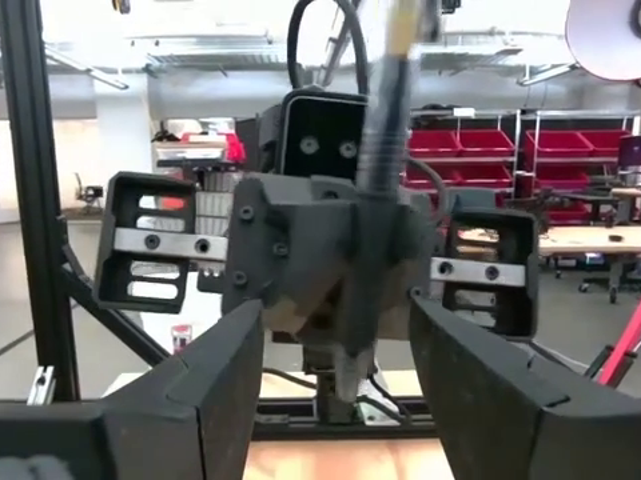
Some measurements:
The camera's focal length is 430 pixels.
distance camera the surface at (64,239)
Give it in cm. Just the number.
50
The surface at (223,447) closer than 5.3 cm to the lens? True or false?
False.
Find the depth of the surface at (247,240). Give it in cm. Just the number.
16
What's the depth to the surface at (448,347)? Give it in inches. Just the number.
3
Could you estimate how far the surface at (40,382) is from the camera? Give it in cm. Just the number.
50
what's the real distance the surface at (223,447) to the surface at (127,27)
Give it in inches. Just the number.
215
